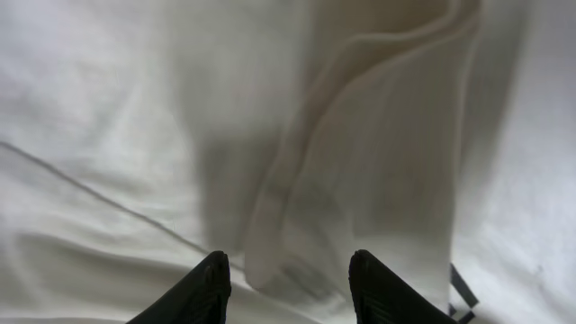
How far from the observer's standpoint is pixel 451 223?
0.398 ft

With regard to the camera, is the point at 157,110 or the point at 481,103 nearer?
the point at 157,110

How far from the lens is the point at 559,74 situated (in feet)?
0.378

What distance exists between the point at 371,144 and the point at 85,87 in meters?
0.089

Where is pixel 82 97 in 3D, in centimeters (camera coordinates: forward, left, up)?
(7.8, 5.6, 1.7)

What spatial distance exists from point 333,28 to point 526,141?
0.317 ft

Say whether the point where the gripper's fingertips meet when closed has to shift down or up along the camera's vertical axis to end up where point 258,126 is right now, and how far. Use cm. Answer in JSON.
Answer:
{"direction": "up", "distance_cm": 4.5}

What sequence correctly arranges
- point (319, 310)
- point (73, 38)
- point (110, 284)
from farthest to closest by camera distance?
point (319, 310) > point (110, 284) > point (73, 38)

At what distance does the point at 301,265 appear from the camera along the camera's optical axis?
11.0 cm

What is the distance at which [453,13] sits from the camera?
0.095m

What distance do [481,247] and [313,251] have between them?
0.082 metres

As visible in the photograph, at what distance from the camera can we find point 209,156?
0.092 metres

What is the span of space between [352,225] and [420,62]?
63mm

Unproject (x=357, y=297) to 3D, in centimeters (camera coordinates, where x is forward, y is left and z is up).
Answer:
(8.7, -2.0, -4.0)

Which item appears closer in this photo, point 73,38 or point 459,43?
point 73,38

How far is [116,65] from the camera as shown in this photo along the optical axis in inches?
3.04

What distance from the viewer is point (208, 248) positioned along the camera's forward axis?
101 mm

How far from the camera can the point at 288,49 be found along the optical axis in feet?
0.287

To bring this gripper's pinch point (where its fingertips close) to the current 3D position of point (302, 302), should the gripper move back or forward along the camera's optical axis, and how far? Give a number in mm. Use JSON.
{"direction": "forward", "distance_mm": 21}

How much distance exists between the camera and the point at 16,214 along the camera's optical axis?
0.085 metres

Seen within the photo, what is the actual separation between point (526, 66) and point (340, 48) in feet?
0.252

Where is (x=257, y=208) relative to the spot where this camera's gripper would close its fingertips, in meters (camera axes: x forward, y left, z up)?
(0.007, 0.011, 0.018)

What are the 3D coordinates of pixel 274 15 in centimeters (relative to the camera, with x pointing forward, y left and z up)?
(8.4, 0.5, 4.2)

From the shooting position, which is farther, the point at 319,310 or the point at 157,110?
the point at 319,310

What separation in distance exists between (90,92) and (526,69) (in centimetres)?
14.9

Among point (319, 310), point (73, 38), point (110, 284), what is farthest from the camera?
point (319, 310)

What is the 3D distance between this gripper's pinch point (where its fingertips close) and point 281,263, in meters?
0.015
